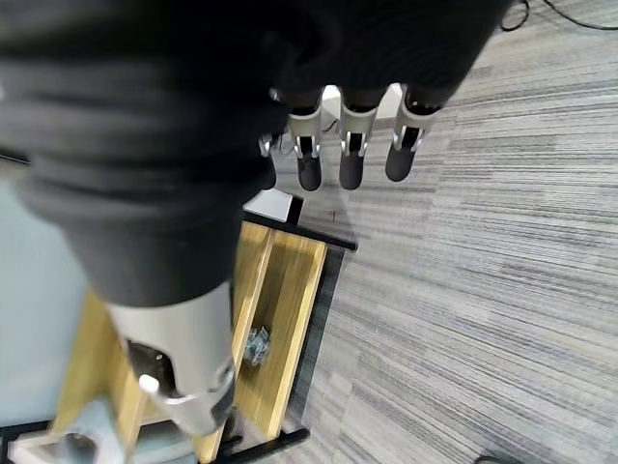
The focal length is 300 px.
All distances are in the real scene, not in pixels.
* **direct distance the point at (x=523, y=16)–the point at (x=519, y=201):** 16 inches
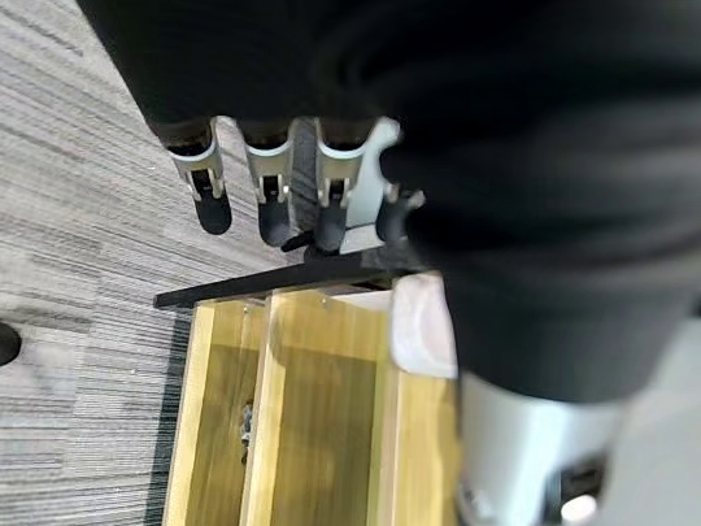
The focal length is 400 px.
* **direct distance the point at (x=519, y=511)–the point at (x=110, y=113):** 31 inches
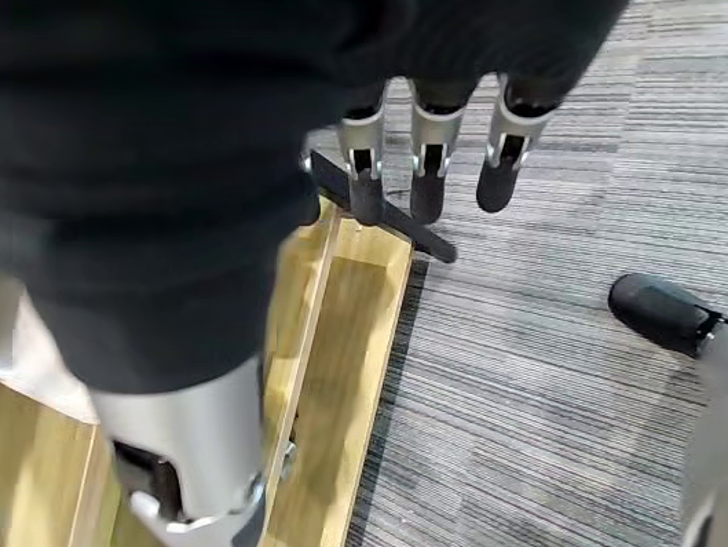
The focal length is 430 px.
* **direct distance the point at (x=377, y=199)–the point at (x=647, y=134):** 21 inches
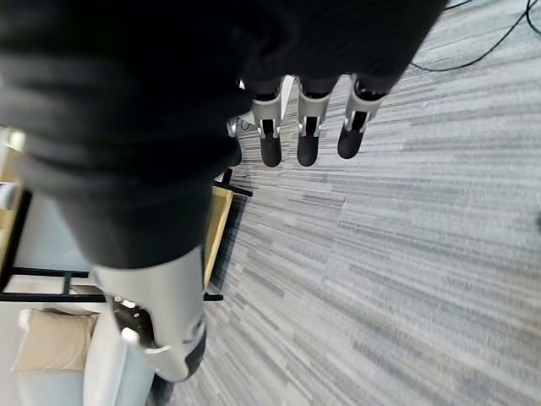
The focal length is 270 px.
* **direct distance the point at (x=79, y=319)–the point at (x=359, y=56):** 75 inches
